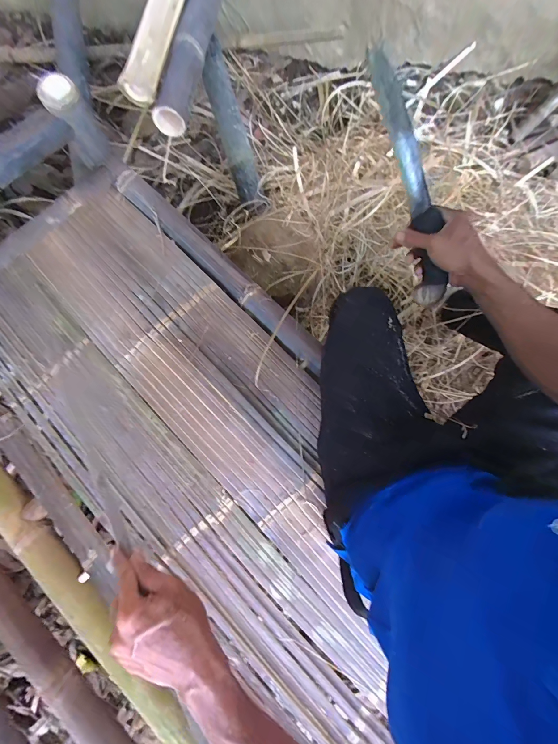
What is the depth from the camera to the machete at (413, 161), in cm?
47.8
